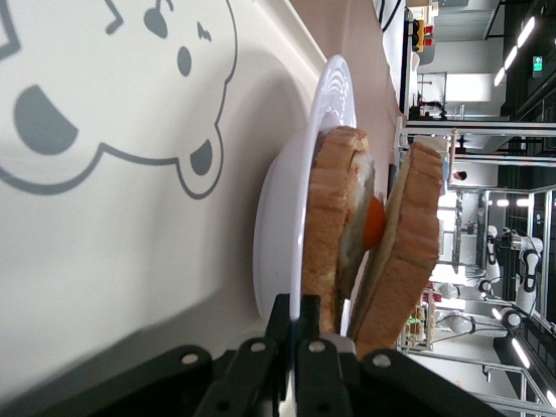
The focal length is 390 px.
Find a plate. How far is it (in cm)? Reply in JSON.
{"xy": [279, 234], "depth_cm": 15.9}
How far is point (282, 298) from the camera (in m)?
0.155
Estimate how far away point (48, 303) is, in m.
0.096
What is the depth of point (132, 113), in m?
0.121
